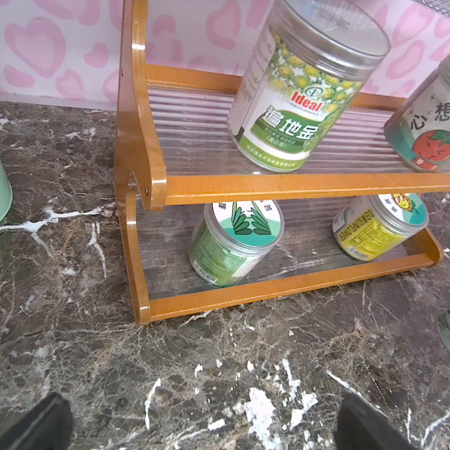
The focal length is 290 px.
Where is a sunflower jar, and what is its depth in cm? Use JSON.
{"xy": [321, 49], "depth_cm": 17.6}
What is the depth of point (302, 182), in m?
0.252
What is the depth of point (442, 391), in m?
0.384
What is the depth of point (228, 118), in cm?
26.2
